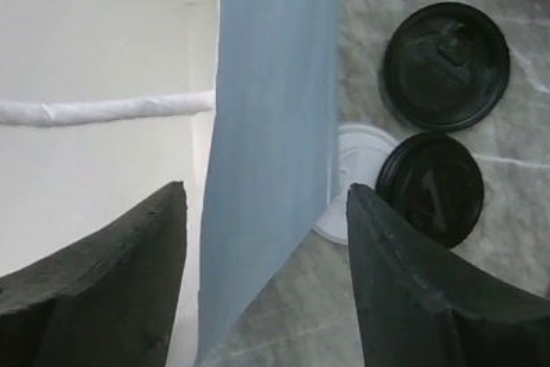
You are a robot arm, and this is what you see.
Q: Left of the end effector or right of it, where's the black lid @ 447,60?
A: right
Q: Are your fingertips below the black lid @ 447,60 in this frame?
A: yes
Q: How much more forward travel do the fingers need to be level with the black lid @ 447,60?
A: 21.5 cm
